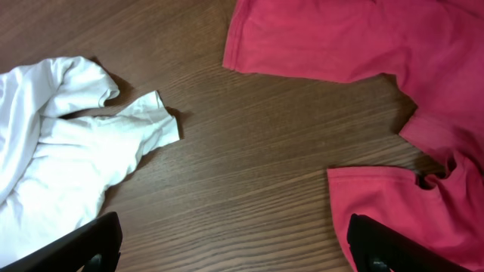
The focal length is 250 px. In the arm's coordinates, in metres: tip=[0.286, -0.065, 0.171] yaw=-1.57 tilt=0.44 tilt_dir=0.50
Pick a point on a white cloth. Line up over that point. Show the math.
White cloth: pixel (88, 151)
Where the gripper would land: (277, 159)
Error right in the image ≈ -0.246 m
Error up in the image ≈ 0.002 m
Image right, in the arm's axes = (cos(yaw), sin(yaw)) = (cos(-1.57), sin(-1.57)) = (0.001, -1.000)
Image up, in the arm's axes = (-sin(yaw), cos(yaw)) = (1.000, 0.001)
Move = error right × image right + error up × image up = -0.246 × (0.001, -1.000) + 0.002 × (1.000, 0.001) = (0.002, 0.246) m
New position = tip + move = (0.286, -0.065) + (0.002, 0.246) = (0.288, 0.181) m
Distance to move = √(0.002² + 0.246²) = 0.246 m
Lined up before the move (within 0.02 m)? 0.246 ≥ 0.02, so no
